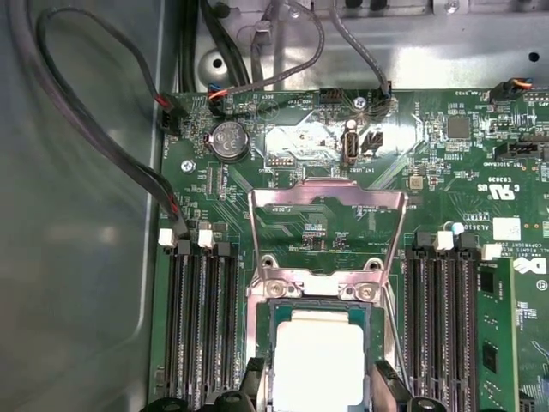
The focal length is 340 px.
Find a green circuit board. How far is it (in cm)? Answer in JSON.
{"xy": [443, 135], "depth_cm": 18.0}
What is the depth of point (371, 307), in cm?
17.1
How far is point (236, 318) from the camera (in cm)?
17.9
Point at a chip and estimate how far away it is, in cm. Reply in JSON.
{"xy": [458, 124], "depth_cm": 17.9}
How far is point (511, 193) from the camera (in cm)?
17.3
